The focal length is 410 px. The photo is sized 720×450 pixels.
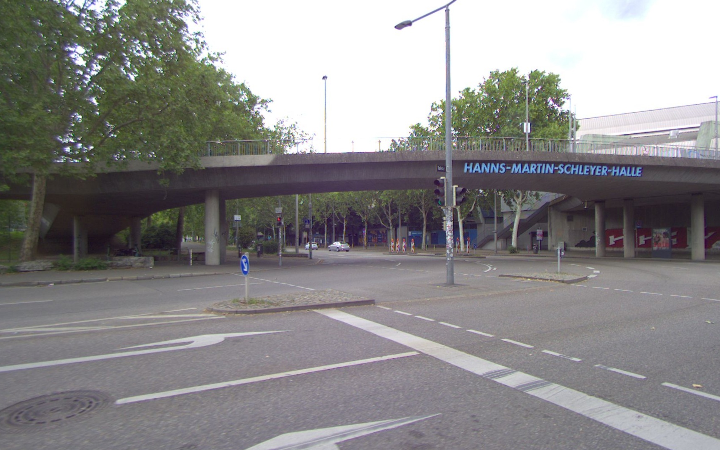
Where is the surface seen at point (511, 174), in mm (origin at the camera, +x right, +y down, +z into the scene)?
(9865, -3142, 27388)

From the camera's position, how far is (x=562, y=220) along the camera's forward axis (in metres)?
52.6

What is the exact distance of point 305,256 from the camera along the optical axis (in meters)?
30.4

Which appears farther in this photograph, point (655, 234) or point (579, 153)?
point (655, 234)

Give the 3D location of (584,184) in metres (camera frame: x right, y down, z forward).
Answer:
(17.43, -3.02, 32.82)

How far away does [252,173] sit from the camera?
23.0m

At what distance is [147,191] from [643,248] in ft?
157

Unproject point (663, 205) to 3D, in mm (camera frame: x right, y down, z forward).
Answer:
(31261, -1970, 43693)

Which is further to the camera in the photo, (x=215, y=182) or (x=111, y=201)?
(x=111, y=201)

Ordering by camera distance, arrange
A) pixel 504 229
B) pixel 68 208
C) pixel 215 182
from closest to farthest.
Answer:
pixel 215 182 < pixel 68 208 < pixel 504 229

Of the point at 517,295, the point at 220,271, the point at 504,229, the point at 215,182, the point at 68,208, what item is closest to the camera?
the point at 517,295

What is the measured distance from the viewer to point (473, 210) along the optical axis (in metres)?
60.5

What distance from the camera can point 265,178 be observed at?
23.4 metres

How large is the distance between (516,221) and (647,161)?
3202 cm

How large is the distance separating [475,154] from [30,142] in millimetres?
21561

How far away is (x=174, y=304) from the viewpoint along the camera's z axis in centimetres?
840

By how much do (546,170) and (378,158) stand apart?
1148 centimetres

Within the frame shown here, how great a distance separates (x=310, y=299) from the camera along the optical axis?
8.63m

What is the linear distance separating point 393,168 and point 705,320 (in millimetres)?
18304

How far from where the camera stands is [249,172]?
2287cm

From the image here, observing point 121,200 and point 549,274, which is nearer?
point 549,274

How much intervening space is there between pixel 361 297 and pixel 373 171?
53.5 feet

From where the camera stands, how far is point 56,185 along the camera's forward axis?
20.6 m
